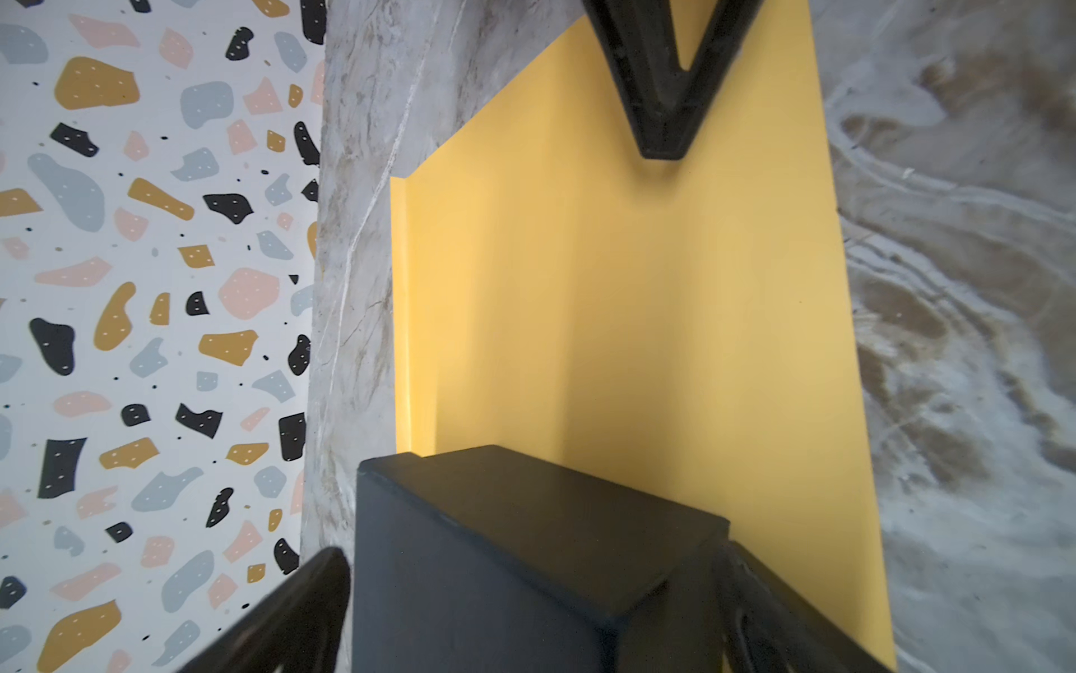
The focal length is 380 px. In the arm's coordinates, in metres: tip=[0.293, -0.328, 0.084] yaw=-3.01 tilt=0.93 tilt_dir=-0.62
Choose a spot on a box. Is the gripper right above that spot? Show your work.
Box: at (524, 524)
Going straight down, the gripper lands at: (532, 563)
Error right in the picture ≈ -0.013 m
Error up in the picture ≈ 0.004 m
Picture right, in the arm's axes = (cos(yaw), sin(yaw)) = (cos(-3.01), sin(-3.01)) = (-0.991, -0.131)
Picture up, in the arm's axes = (-sin(yaw), cos(yaw)) = (0.131, -0.991)
Move = error right * picture right + error up * picture up = -0.013 * (-0.991, -0.131) + 0.004 * (0.131, -0.991) = (0.013, -0.002) m
Target = tip + move = (0.293, -0.328) + (0.013, -0.002) = (0.306, -0.330) m
Distance to move = sqrt(0.013^2 + (-0.002)^2) = 0.013 m
Lined up (within 0.02 m)? 0.013 < 0.02, so yes
